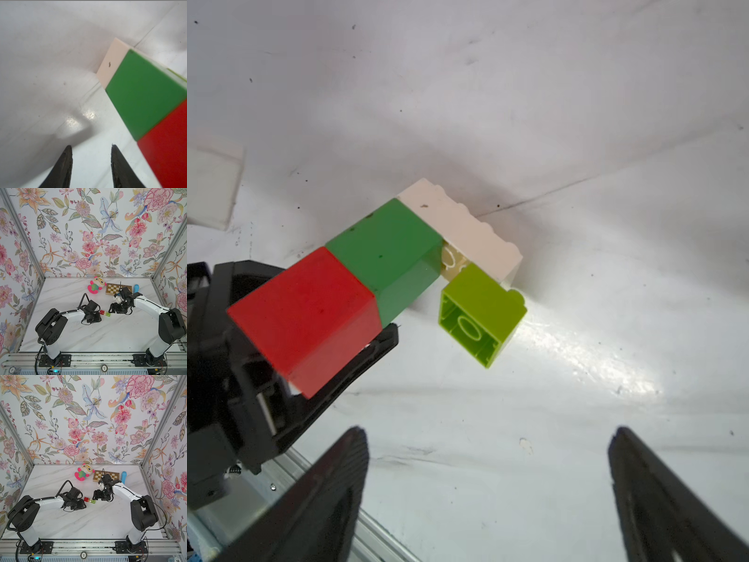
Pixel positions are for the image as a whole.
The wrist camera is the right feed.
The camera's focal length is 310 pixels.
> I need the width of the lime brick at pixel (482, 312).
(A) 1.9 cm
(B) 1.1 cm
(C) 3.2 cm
(C) 3.2 cm
